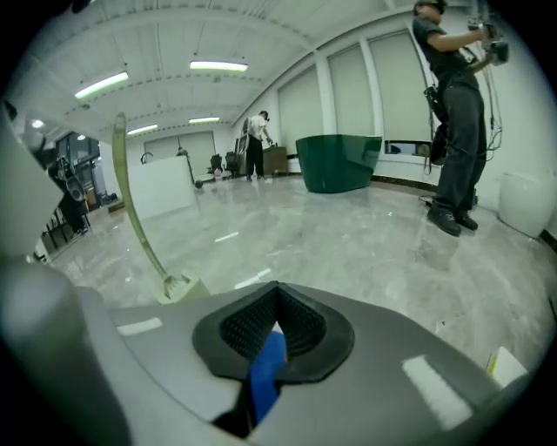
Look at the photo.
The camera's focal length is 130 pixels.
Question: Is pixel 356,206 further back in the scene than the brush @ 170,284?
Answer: Yes

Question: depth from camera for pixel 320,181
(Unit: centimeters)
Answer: 116.3 centimeters

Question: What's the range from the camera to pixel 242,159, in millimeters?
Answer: 5417 millimeters

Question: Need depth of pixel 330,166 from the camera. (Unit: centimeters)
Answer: 105.4 centimeters

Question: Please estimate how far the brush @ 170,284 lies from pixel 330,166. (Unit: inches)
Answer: 47.7 inches

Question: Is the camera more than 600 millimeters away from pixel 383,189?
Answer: Yes

